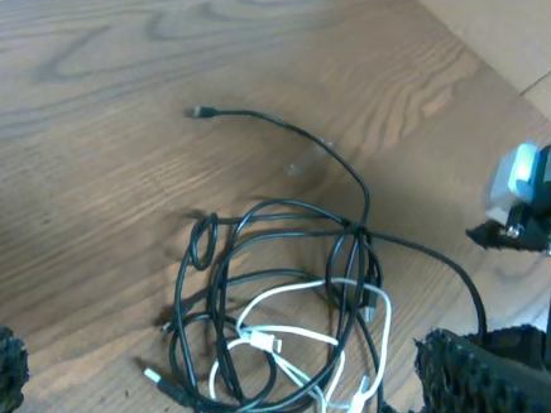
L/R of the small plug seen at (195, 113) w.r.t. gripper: left
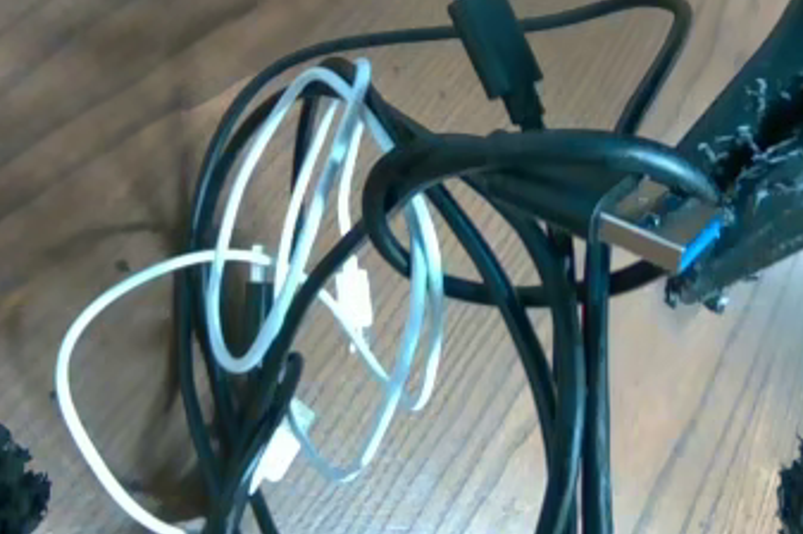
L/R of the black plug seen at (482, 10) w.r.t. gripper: right
